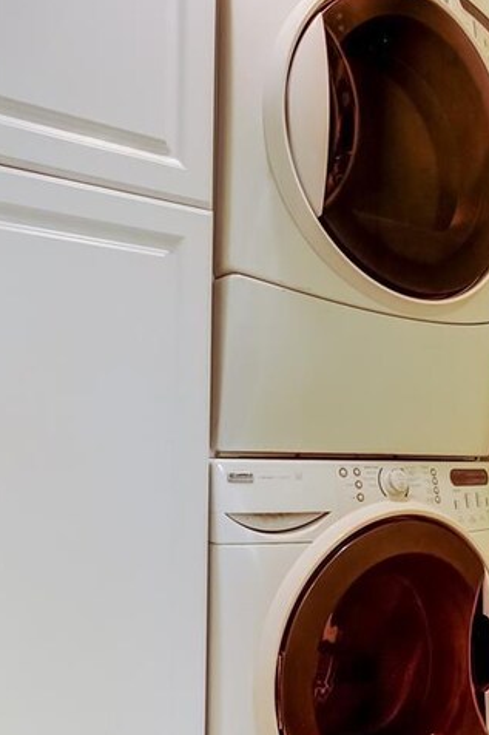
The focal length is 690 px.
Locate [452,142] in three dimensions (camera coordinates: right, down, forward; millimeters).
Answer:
(395, -416, 1371)

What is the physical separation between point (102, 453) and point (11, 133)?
1.50 ft

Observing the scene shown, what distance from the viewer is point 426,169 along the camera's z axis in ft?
4.38

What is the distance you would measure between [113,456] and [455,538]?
0.66 meters

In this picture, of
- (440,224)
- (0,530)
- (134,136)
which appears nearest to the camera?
(0,530)

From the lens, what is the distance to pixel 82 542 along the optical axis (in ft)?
3.24

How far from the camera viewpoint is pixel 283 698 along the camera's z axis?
1053mm

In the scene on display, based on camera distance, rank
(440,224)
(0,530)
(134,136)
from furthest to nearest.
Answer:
(440,224) > (134,136) > (0,530)

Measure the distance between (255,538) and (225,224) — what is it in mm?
514

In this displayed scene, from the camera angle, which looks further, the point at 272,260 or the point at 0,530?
the point at 272,260

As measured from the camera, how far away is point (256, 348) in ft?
3.78

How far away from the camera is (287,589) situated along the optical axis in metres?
1.09

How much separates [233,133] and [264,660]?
0.86m

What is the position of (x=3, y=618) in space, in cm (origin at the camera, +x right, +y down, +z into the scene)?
(-33, 35, 92)

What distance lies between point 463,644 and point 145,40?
1.16 m

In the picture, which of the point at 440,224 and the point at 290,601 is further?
the point at 440,224

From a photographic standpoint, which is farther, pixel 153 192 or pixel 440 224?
pixel 440 224

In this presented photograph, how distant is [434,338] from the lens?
4.34 ft

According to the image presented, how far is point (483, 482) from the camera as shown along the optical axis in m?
1.40

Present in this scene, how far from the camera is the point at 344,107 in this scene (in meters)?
1.23

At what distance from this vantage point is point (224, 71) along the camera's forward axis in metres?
1.21

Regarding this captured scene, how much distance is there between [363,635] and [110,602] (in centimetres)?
46

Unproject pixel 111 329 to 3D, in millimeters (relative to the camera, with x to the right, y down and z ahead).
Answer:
(-196, -51, 1044)
